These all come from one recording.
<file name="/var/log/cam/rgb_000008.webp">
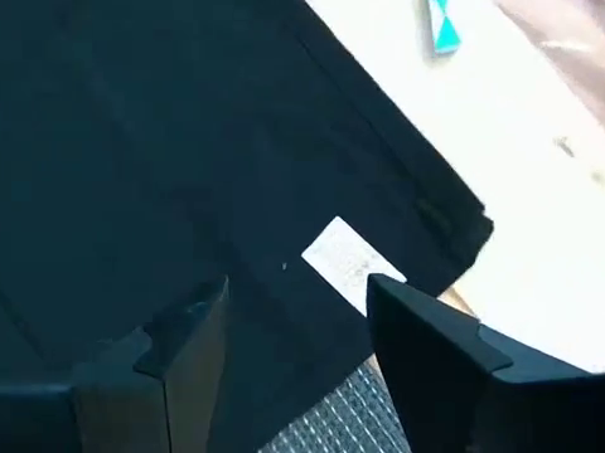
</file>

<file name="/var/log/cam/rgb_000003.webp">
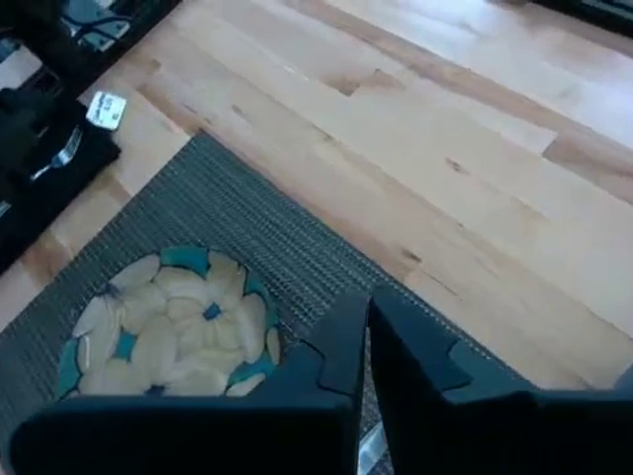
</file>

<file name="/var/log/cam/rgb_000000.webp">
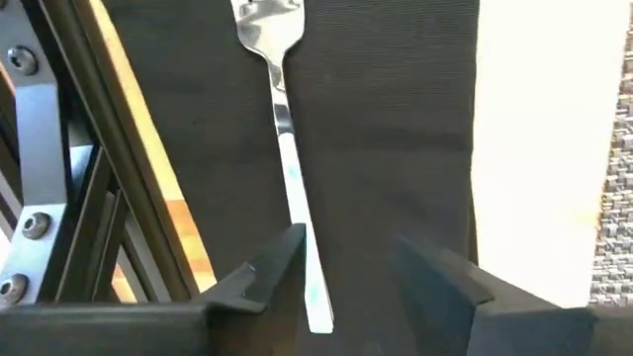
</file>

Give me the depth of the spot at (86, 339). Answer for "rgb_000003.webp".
The depth is 409 mm.
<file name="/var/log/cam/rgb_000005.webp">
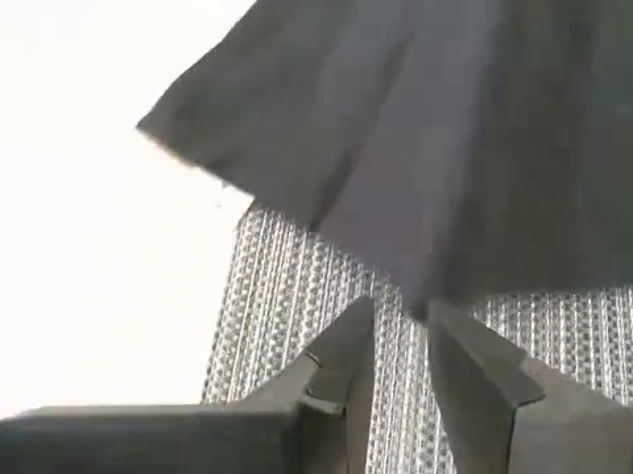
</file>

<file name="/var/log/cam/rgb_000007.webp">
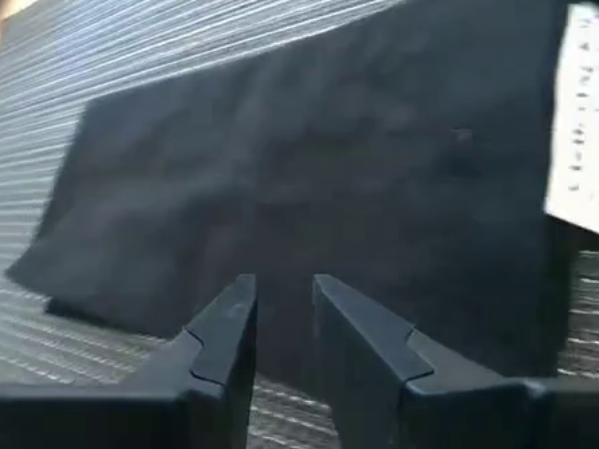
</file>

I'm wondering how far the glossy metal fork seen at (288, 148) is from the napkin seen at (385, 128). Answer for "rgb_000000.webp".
Roughly 42 mm.
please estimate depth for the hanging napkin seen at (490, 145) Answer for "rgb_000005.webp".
Around 220 mm.
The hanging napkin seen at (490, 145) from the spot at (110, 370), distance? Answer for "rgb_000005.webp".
roughly 215 mm
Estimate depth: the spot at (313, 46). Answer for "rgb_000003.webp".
About 501 mm.
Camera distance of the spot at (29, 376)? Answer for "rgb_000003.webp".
Somewhere near 433 mm.
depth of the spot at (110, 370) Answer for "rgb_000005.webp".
About 199 mm.
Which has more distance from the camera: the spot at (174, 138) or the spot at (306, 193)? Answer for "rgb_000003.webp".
the spot at (174, 138)
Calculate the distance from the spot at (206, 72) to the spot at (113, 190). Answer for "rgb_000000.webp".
Roughly 64 mm.
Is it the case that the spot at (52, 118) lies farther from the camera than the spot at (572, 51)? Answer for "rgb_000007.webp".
yes
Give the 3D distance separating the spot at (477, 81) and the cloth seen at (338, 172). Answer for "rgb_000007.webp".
It's about 52 mm.
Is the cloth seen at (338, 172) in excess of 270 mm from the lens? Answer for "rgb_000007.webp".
no
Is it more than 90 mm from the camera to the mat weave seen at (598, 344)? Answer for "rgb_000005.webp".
yes
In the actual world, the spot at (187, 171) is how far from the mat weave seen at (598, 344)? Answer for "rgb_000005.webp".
Somewhere around 221 mm.
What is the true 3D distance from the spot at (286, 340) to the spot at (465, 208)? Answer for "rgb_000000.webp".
Looks like 100 mm.
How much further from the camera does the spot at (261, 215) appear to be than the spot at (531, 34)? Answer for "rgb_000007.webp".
33 mm farther.
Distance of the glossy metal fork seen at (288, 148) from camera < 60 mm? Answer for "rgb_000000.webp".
no
